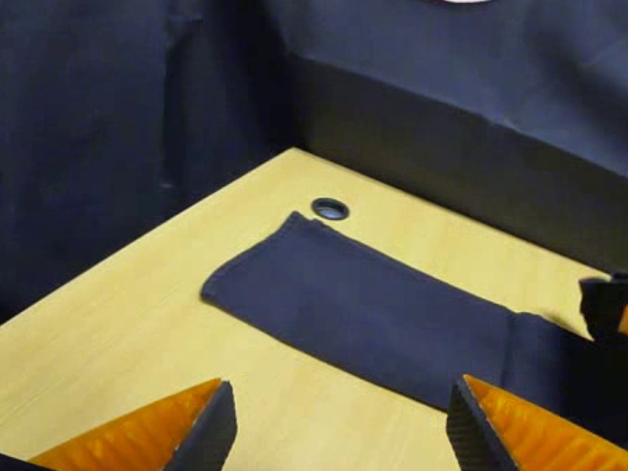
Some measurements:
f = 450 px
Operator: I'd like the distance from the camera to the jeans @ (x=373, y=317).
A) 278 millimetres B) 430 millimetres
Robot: B
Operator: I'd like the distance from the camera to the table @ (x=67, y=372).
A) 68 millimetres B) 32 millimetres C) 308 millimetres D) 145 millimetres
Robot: C
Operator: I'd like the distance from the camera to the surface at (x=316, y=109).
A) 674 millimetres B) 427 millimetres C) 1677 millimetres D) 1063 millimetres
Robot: A
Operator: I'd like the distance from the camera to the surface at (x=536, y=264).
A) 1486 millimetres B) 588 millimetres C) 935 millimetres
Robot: B
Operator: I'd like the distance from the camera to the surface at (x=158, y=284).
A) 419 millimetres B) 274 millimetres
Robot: A
